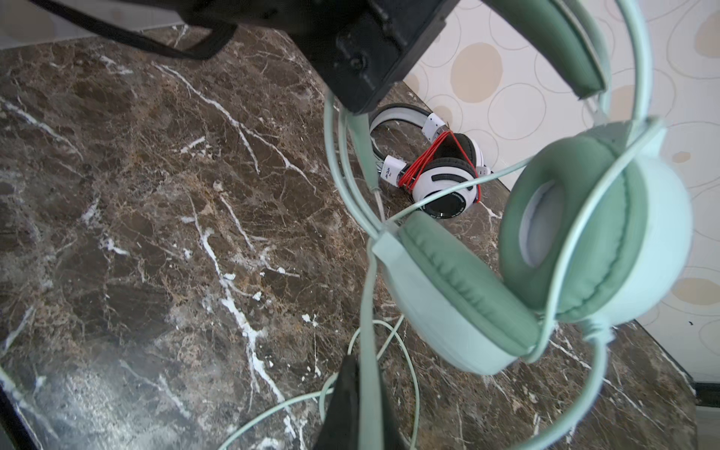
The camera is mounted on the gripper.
<question>Is the camera more than 20 cm away from the surface at [321, 59]? (yes/no)</question>
<answer>No.</answer>
<question>Is the camera more than 47 cm away from the surface at [292, 329]? (yes/no)</question>
<answer>No.</answer>
<question>Is the camera more than 50 cm away from the white headset at [448, 188]? (yes/no)</question>
<answer>No.</answer>
<question>Is the camera more than 70 cm away from the surface at [89, 189]? (yes/no)</question>
<answer>No.</answer>
